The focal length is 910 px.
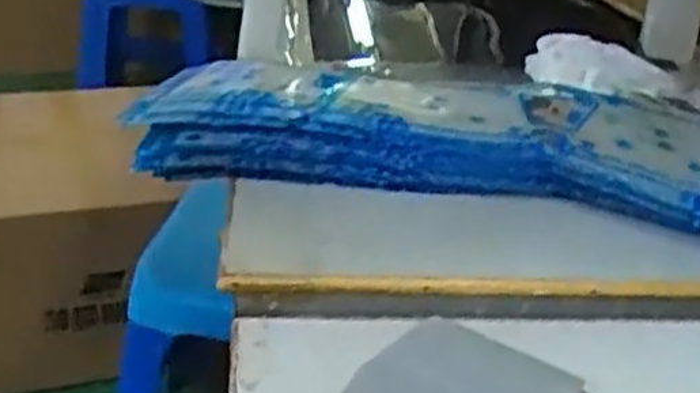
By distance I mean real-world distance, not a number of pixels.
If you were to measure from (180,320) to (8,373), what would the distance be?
1.996ft

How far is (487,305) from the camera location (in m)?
0.610

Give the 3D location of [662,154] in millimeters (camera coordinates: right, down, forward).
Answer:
(242, -33, 698)

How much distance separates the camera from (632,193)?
659 mm

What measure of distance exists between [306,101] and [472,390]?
0.307 m

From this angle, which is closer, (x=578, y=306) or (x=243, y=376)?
(x=243, y=376)

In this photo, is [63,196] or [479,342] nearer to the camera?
[479,342]

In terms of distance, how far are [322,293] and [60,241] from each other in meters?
0.961

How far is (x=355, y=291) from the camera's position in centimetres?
60.8

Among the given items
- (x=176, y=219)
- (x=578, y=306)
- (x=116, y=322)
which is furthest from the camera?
(x=116, y=322)

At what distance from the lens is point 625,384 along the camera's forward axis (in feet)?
1.749

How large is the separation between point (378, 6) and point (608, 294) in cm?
121.2

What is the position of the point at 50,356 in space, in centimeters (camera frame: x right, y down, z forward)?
(-52.6, 28.2, 162.5)

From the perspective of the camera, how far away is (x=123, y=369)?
1.641m

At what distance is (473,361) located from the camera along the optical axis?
0.515 metres

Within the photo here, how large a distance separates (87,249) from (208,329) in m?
0.366

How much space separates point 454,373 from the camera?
508mm

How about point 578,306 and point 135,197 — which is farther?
point 135,197

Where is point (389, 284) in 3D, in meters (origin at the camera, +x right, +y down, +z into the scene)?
(0.026, 0.059, 0.607)

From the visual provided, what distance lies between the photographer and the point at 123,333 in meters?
1.576

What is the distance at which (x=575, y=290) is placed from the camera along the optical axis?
24.00 inches

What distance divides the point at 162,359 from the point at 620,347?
1184mm

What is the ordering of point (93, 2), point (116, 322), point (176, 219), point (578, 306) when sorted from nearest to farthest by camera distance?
point (578, 306) < point (176, 219) < point (116, 322) < point (93, 2)
